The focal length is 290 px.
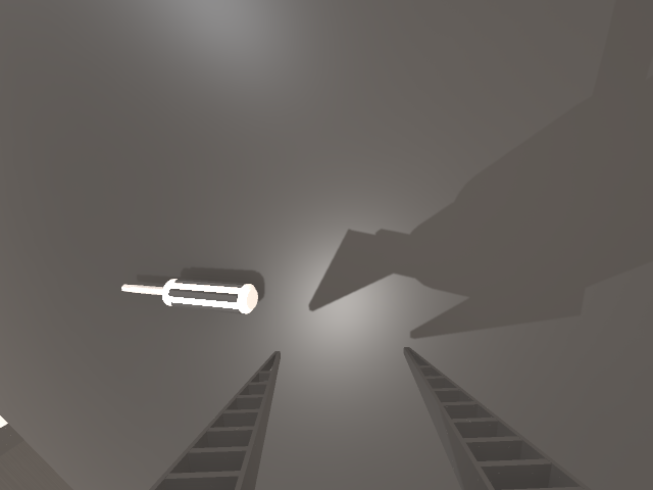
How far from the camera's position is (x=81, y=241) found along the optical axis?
0.25 metres

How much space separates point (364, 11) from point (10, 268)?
393 millimetres

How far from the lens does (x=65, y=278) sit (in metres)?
0.27

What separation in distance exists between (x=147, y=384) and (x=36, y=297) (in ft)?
0.49

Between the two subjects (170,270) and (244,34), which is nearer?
(244,34)

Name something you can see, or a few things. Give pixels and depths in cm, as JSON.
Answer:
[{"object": "screwdriver", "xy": [203, 295], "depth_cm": 19.3}]

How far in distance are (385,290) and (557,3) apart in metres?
0.16

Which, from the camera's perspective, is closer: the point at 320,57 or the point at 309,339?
the point at 320,57

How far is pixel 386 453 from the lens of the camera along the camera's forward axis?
0.657 feet

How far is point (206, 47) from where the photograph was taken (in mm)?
178

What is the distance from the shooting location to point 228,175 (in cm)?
19.2

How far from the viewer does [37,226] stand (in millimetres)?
262

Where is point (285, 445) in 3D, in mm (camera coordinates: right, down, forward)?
(-33, 159, 227)

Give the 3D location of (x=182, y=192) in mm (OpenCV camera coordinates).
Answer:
(-104, -38, 206)

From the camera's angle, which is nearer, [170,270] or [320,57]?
[320,57]

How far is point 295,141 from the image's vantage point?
173 mm

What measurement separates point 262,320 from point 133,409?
188 millimetres

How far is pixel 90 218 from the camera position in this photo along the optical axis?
0.24 meters
